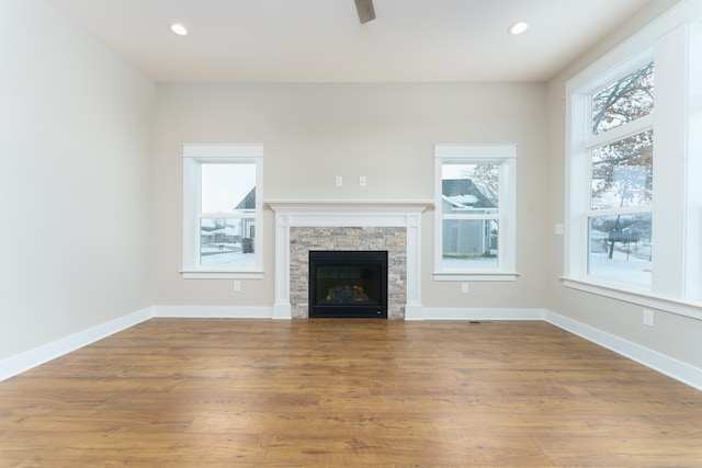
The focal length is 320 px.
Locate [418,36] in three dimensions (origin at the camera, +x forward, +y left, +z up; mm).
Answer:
(3012, -636, 1861)

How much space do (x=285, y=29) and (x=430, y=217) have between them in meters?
2.54

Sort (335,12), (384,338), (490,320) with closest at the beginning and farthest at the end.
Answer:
(335,12) → (384,338) → (490,320)

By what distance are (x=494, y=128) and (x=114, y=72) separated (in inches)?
169

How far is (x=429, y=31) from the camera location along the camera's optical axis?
2936mm

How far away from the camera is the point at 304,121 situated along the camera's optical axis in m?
3.98

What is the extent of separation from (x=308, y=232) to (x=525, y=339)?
8.65 feet

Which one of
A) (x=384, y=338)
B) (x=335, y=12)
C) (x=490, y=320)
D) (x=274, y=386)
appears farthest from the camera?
(x=490, y=320)

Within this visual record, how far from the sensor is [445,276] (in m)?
3.98

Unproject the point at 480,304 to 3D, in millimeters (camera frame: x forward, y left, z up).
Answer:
(3977, -1618, -874)

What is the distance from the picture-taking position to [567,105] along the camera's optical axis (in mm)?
3566

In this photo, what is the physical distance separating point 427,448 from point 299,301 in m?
2.62

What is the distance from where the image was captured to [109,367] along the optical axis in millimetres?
2479

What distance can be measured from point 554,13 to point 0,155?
4.38 meters

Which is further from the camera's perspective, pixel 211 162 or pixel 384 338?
pixel 211 162

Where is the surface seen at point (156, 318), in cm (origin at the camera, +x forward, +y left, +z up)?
(391, 238, -103)

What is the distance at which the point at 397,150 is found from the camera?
397 centimetres

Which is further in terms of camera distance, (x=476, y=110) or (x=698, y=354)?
(x=476, y=110)

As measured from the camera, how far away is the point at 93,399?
6.56 ft

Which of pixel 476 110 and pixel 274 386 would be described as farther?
pixel 476 110

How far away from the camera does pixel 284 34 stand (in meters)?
2.99

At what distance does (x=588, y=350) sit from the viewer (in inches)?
115

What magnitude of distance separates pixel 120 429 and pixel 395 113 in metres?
3.83
